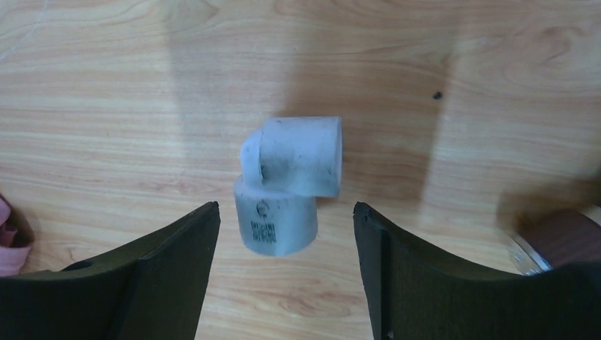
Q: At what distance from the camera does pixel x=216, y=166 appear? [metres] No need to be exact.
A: 0.17m
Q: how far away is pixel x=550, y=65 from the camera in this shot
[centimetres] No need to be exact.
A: 11cm
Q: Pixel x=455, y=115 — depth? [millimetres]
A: 128mm
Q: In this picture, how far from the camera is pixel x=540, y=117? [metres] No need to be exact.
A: 0.12m
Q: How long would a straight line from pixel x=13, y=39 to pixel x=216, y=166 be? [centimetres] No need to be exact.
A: 13cm
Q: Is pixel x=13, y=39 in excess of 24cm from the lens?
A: No
